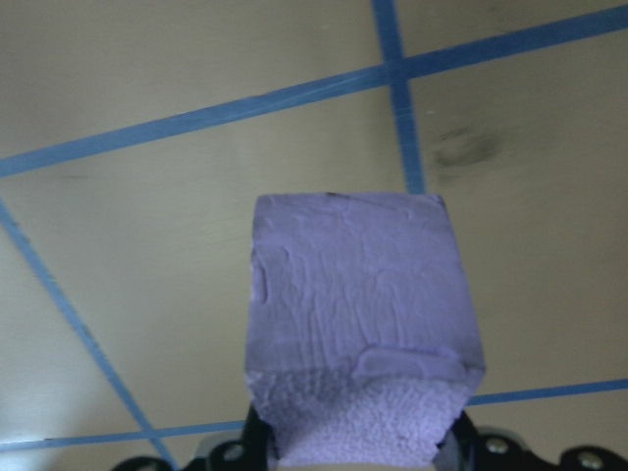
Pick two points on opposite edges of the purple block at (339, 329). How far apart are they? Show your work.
Real size ~ 5.9 cm
Edges: (247, 329), (478, 329)
Apparent size = 478 - 247 = 231 px
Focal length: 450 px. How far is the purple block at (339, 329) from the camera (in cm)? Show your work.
Distance from the camera = focal length * real size / apparent size = 450 * 5.9 / 231 = 11.5 cm
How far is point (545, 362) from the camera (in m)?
0.304
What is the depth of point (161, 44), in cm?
21.5
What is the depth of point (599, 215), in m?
0.245
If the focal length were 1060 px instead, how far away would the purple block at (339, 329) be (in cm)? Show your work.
Distance from the camera = focal length * real size / apparent size = 1060 * 5.9 / 231 = 27.1 cm
